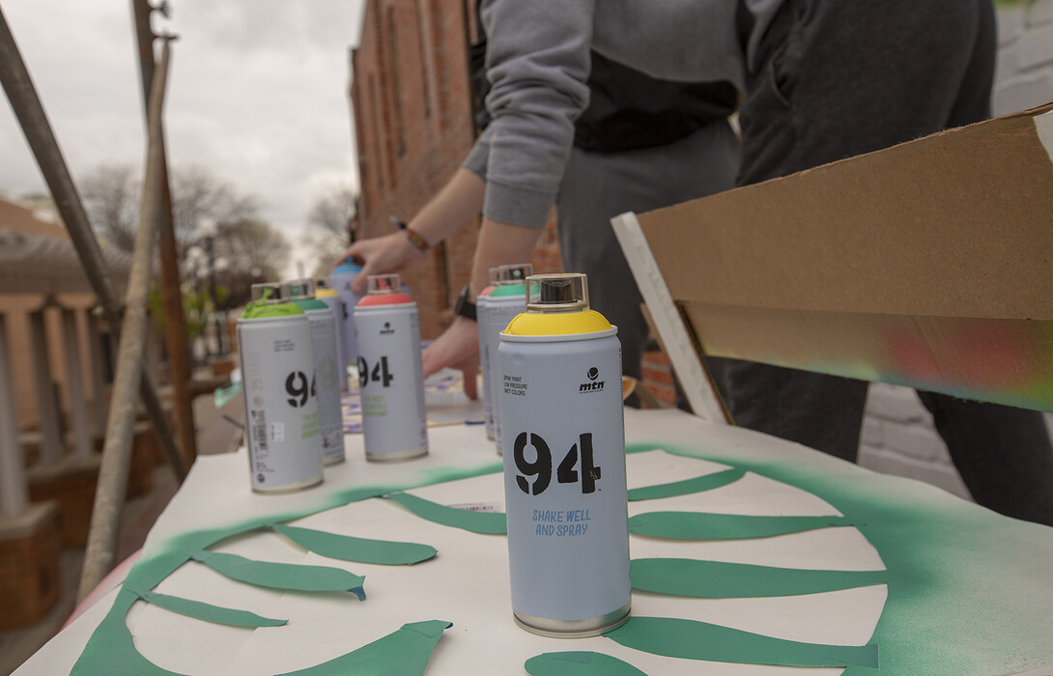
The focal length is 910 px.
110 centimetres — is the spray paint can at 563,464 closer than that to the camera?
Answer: Yes.
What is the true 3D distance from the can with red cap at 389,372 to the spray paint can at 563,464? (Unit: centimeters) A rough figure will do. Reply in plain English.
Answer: Going straight from the can with red cap at 389,372 to the spray paint can at 563,464 covers 37 centimetres.
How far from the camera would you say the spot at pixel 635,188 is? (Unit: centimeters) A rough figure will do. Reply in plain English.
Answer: The estimated depth of the spot at pixel 635,188 from the camera is 126 centimetres.
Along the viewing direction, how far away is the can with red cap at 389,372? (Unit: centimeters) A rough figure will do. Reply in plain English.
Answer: From where the picture was taken, the can with red cap at 389,372 is about 87 centimetres away.
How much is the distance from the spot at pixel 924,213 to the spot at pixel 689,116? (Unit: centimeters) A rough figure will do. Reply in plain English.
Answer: The spot at pixel 924,213 and the spot at pixel 689,116 sit about 66 centimetres from each other.
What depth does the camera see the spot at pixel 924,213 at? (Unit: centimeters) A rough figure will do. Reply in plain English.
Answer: The spot at pixel 924,213 lies at roughly 61 centimetres from the camera.
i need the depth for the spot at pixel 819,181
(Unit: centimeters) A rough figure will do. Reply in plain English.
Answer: The spot at pixel 819,181 is at a depth of 66 centimetres.
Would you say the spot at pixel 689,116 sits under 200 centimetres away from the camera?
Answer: Yes.
